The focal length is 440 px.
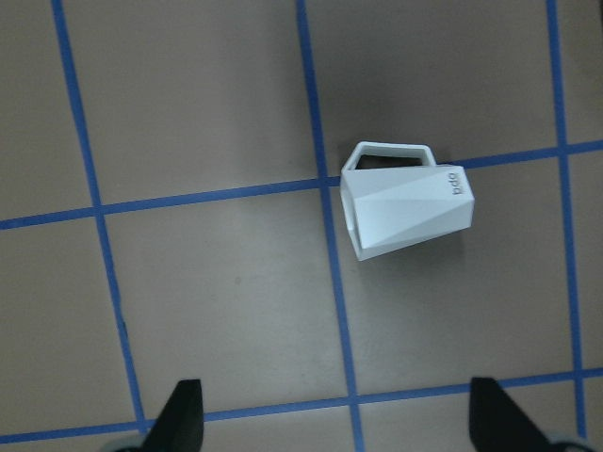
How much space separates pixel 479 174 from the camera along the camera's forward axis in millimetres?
439

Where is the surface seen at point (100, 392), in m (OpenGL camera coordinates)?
(-0.226, -0.184, -0.479)

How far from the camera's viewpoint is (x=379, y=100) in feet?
1.415

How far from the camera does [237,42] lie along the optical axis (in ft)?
1.399

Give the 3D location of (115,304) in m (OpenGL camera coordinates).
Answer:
(-0.203, -0.085, -0.465)

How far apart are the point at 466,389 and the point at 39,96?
539mm

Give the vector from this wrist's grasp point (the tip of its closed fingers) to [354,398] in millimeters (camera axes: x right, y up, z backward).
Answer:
(42, -131, -314)

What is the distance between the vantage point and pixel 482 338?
461 millimetres

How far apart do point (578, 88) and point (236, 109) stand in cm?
33.7

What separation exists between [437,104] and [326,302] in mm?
230

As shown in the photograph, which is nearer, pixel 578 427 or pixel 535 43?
pixel 535 43

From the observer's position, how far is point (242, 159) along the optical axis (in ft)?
1.448

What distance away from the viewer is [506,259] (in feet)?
1.476

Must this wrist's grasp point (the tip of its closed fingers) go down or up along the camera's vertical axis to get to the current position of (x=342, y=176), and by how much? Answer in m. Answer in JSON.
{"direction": "up", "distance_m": 0.104}

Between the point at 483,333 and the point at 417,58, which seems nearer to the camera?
the point at 417,58

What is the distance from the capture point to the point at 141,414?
48.1cm

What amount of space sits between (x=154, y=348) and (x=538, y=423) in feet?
1.394

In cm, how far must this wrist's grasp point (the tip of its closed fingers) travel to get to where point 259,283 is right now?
30.4

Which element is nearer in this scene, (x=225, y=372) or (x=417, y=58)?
(x=417, y=58)

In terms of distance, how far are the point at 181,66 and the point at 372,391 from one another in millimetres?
392

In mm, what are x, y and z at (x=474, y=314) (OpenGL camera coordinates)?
(177, -93, -458)

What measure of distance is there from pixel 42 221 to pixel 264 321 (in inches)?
10.00

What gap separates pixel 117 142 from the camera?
17.39 inches

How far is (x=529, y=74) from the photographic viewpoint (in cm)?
42.5

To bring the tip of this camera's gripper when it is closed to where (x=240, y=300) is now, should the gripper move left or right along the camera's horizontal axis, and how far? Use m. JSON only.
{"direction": "left", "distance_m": 0.080}
